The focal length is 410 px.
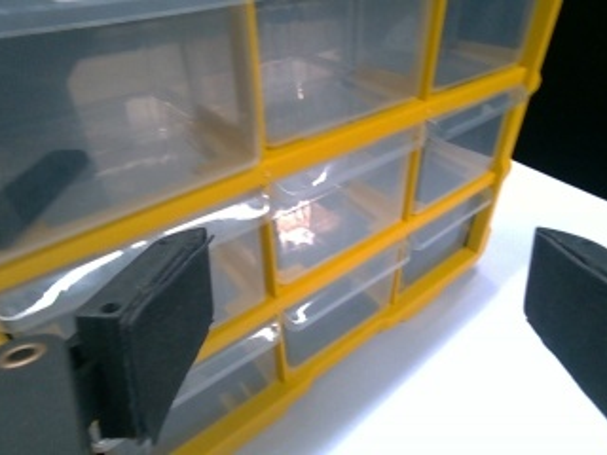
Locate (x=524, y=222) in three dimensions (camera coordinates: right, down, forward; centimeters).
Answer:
(27.6, -0.6, 49.7)

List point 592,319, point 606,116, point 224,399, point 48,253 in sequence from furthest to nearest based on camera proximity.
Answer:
point 606,116 → point 224,399 → point 48,253 → point 592,319

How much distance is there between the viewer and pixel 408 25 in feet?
0.708

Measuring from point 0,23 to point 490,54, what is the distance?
0.280 meters

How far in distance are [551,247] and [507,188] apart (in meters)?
0.531

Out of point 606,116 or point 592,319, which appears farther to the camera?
point 606,116

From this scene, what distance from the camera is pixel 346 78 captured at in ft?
0.678

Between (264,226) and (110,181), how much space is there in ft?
0.266

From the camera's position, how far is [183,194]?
175mm

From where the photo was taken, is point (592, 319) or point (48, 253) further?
point (48, 253)

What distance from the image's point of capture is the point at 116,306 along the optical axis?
0.070 metres

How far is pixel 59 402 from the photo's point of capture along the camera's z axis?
0.180ft

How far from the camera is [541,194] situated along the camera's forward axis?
54.5 cm

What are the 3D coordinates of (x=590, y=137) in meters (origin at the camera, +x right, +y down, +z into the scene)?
(0.691, -0.217, 0.943)

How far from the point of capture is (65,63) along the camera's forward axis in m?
0.128

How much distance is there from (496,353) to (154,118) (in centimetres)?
33.7

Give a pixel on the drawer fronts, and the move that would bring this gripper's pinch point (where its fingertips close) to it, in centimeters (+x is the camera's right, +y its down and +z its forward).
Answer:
[323, 211], offset (-0.4, -1.7, 13.4)

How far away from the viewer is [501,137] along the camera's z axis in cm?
34.7
